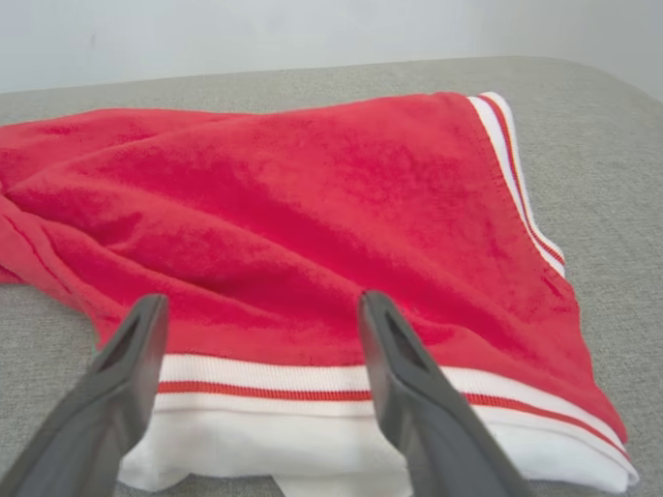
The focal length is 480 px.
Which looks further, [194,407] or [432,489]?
[194,407]

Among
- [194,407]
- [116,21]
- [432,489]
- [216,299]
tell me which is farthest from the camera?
[116,21]

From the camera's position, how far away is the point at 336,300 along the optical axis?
6.43 inches

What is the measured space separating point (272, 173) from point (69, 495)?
14.2cm

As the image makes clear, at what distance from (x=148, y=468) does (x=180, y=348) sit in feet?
0.120

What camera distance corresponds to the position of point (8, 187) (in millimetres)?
203

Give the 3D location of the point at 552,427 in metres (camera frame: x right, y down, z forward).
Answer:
(0.061, 0.050, 0.133)

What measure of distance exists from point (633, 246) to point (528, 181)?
60mm

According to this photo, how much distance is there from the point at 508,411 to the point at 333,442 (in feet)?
0.164

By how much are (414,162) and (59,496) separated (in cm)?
16.8

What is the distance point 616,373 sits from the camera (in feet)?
0.567

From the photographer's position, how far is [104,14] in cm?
53.6

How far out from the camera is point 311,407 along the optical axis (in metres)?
0.135

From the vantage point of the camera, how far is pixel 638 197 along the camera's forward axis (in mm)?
260

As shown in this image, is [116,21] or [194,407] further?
[116,21]

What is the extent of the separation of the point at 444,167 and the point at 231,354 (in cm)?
11.2

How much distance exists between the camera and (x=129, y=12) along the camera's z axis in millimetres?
541

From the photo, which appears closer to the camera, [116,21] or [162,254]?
[162,254]

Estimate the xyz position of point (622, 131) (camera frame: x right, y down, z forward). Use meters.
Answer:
(0.188, -0.075, 0.333)

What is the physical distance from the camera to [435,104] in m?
0.214

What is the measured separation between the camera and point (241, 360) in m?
0.144

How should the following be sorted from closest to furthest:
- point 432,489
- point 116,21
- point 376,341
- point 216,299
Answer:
point 432,489, point 376,341, point 216,299, point 116,21

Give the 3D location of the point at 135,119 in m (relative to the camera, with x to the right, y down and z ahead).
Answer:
(-0.101, -0.067, 0.240)
